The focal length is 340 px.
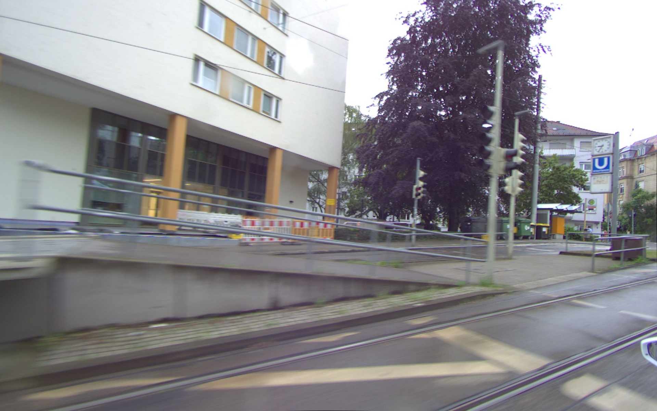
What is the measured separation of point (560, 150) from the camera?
4754 cm

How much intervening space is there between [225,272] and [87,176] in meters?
13.4

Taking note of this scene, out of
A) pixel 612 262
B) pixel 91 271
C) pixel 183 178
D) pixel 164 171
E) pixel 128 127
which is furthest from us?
pixel 183 178

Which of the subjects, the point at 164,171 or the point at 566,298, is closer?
the point at 566,298

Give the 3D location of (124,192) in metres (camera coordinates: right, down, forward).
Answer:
(-10.68, -0.76, 17.43)

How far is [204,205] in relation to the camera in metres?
23.1

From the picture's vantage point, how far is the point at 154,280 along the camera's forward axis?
14.7 ft

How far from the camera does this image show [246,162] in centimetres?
2292

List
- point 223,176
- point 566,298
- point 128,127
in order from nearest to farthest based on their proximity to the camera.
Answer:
point 566,298
point 128,127
point 223,176

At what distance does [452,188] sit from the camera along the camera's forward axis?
23.0 metres

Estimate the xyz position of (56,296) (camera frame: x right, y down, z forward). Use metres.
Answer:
(-2.89, 0.89, 3.54)

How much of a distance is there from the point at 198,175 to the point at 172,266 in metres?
15.3

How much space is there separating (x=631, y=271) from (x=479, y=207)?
14255 mm

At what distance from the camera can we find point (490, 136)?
740 cm

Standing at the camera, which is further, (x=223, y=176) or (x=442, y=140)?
(x=442, y=140)

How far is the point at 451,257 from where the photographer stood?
13230 millimetres

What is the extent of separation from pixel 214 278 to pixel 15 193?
538 inches

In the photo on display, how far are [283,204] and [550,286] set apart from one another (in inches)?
801

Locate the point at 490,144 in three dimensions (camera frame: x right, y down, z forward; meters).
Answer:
(3.48, -1.33, 7.36)

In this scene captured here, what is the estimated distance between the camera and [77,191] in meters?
15.0

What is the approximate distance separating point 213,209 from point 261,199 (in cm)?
457

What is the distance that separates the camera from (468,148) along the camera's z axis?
872 inches

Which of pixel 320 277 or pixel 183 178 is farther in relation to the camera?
pixel 183 178
